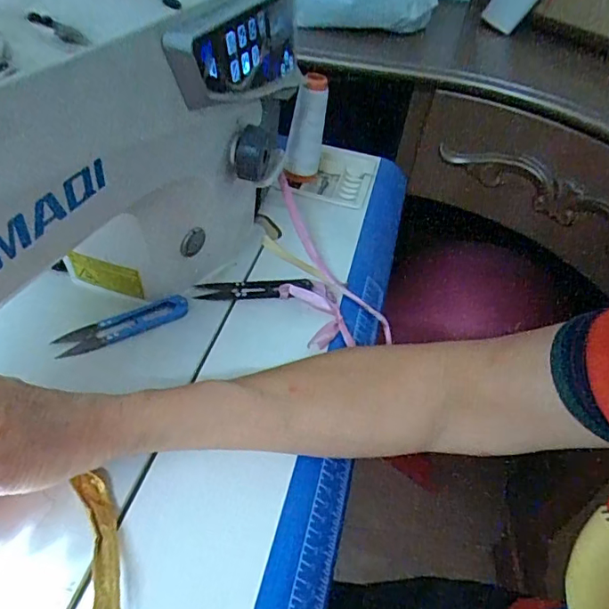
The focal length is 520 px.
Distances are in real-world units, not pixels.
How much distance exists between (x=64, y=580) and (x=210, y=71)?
11.99 inches

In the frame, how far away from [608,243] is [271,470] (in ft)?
2.064

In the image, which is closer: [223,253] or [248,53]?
[248,53]

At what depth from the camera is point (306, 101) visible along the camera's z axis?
51.7cm

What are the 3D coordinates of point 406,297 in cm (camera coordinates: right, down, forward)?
(18.8, -1.2, 95.4)

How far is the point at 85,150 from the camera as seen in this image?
0.243 m

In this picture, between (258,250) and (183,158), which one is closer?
(183,158)

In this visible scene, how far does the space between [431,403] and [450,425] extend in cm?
2.4

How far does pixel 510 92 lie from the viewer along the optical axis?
704mm

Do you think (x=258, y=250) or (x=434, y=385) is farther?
(x=258, y=250)

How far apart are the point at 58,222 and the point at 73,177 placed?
0.072ft

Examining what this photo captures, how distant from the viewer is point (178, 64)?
301 mm

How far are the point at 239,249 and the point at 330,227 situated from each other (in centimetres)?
13.7

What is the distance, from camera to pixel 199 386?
312 millimetres

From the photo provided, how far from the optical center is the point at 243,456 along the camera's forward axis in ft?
1.081

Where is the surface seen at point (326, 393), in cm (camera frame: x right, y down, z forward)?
(1.4, 5.5, 32.3)

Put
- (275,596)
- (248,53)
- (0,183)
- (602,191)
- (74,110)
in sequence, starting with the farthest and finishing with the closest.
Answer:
(602,191) → (248,53) → (275,596) → (74,110) → (0,183)

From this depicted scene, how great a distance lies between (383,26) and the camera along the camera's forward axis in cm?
73.5

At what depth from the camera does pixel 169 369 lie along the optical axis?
384 mm

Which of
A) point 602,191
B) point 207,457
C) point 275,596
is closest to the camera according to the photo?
point 275,596

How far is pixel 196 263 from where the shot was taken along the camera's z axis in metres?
0.424

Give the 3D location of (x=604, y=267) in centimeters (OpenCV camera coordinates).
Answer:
(43.9, -5.4, 75.6)

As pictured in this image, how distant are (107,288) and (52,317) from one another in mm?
47
